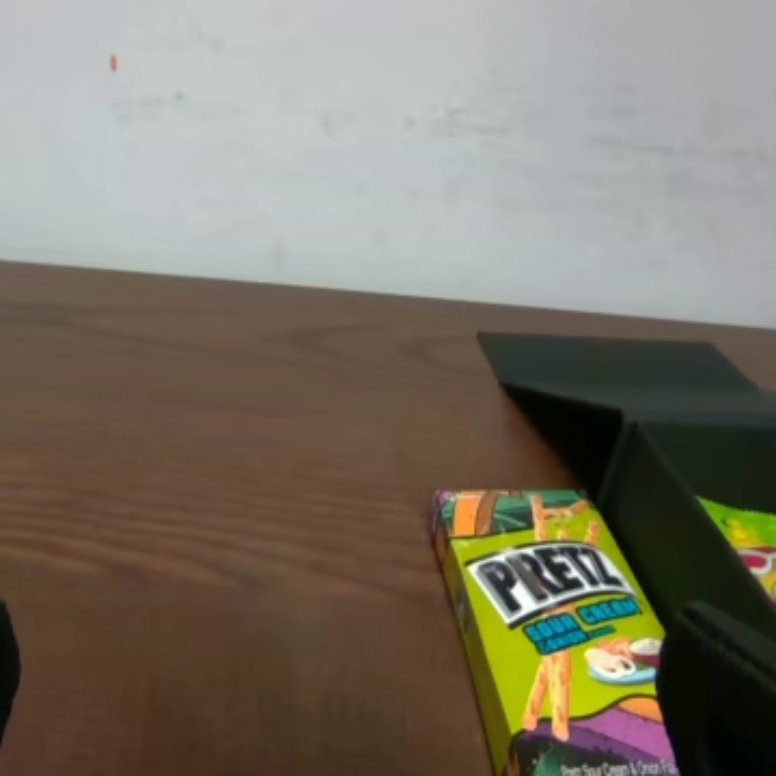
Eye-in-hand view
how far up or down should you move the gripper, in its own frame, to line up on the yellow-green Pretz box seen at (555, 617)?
130 millimeters down.
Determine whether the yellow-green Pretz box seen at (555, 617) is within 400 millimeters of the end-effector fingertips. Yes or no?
Yes.
